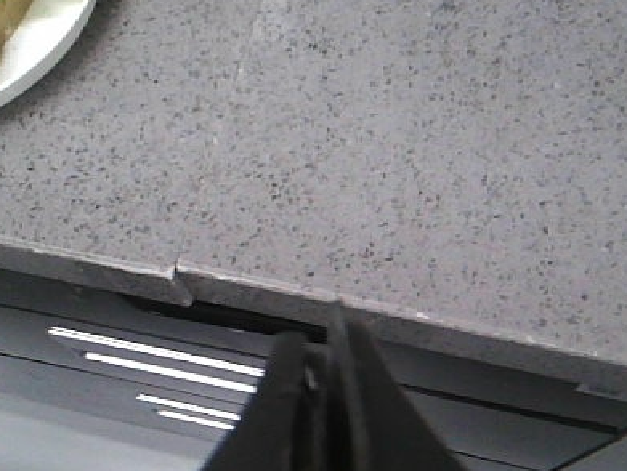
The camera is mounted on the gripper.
> The point at column 93, row 178 or the point at column 21, row 414: which one is farther away from the camera?
the point at column 21, row 414
> If I'm looking through this camera, how far away is the point at column 361, row 37? Report lengths in cm. Roughly is fine.
approximately 34 centimetres
> Which of the point at column 387, row 457 and the point at column 515, row 37 is the camera farther from?
the point at column 515, row 37
> What distance separates the point at column 247, row 249 from the point at column 125, row 85? Report lengths in cm. Roughly is fine.
approximately 10 centimetres
